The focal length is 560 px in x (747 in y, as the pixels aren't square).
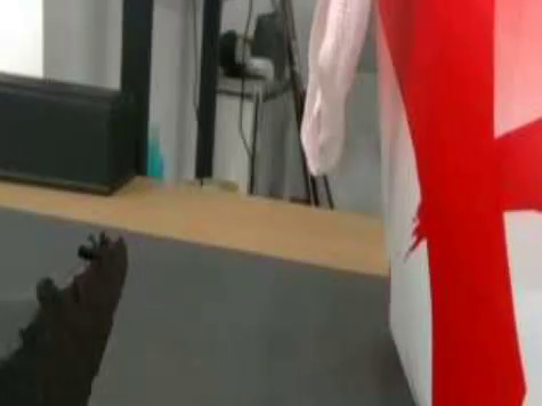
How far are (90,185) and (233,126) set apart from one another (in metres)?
1.209

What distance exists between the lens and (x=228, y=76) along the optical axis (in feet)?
6.836

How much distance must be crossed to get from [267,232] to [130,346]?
0.301m

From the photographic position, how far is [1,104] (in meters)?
0.730

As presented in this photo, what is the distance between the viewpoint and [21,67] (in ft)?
2.923

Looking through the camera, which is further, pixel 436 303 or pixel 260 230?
pixel 260 230

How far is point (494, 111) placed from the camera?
19.5cm

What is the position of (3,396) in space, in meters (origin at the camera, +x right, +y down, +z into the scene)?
(-0.041, 0.022, 0.087)

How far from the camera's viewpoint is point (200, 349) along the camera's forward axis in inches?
16.15

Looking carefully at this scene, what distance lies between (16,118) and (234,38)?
1.532m

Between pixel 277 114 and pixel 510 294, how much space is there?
7.583 feet

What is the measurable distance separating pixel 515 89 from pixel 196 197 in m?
0.627

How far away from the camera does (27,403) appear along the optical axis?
0.092 metres

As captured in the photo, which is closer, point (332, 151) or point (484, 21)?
point (484, 21)

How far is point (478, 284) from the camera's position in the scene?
205 millimetres

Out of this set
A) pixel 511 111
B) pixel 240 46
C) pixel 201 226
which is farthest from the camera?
pixel 240 46

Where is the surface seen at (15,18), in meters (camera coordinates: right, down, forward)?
(-0.381, -0.206, 0.880)

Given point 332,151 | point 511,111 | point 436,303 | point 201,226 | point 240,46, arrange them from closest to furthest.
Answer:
1. point 511,111
2. point 436,303
3. point 332,151
4. point 201,226
5. point 240,46

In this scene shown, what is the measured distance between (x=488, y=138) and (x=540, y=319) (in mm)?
52

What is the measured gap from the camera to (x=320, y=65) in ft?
0.895

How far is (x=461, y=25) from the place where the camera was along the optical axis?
0.666 ft

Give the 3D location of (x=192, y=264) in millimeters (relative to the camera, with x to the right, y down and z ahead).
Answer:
(-76, 46, 556)

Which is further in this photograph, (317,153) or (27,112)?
(27,112)
